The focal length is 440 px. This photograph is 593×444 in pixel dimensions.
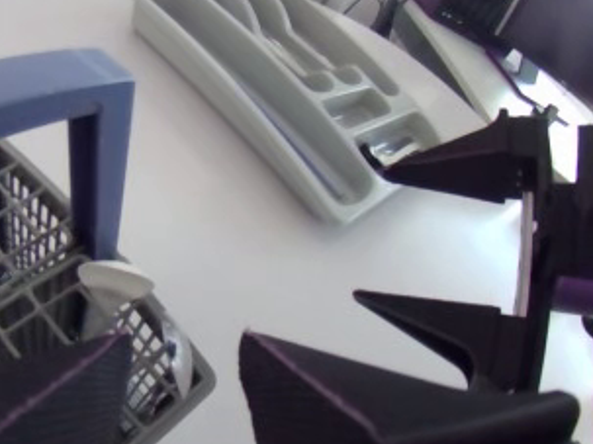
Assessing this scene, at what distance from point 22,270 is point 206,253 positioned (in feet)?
0.635

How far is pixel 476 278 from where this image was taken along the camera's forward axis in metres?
0.482

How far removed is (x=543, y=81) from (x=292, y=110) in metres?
1.392

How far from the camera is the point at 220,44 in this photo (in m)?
0.484

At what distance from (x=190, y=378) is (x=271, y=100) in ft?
1.218

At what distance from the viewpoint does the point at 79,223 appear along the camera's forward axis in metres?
0.142

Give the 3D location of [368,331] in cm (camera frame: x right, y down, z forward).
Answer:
(6.3, 9.0, 36.2)

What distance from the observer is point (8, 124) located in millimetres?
71

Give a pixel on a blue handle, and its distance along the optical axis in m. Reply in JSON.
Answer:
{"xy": [98, 126], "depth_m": 0.099}

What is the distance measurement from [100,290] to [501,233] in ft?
1.843

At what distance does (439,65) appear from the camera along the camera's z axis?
1061 millimetres

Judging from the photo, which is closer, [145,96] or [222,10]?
[145,96]

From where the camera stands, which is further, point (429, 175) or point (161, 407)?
point (429, 175)

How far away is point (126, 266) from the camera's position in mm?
144

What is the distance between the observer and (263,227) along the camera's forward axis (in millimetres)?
372

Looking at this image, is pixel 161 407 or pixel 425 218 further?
pixel 425 218

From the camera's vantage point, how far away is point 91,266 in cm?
14.1

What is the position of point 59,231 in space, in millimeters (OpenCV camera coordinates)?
(-91, 4, 155)
